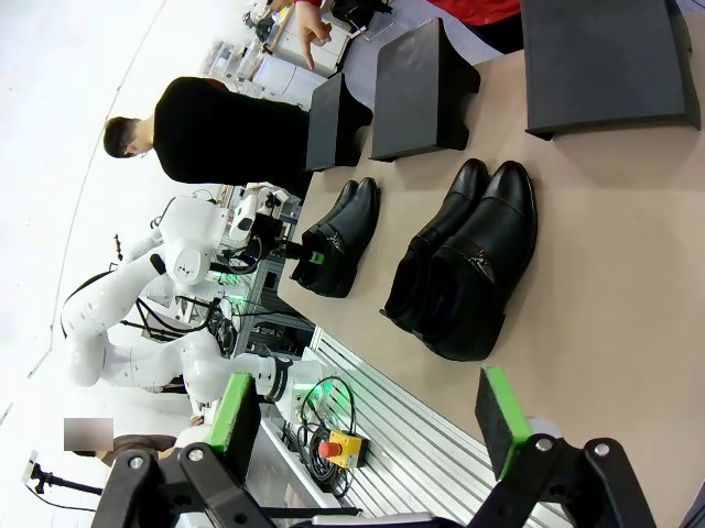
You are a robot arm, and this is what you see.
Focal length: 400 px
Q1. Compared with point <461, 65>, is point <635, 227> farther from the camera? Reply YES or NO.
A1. NO

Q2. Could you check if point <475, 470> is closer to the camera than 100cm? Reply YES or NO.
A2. YES

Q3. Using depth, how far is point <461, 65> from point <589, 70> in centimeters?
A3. 30.5cm

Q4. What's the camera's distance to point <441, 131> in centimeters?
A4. 60.6cm

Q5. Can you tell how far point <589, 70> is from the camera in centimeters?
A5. 35.0cm

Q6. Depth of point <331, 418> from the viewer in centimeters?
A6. 102.3cm

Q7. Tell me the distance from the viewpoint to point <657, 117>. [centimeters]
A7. 29.4cm

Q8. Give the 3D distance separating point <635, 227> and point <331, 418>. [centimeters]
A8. 88.2cm

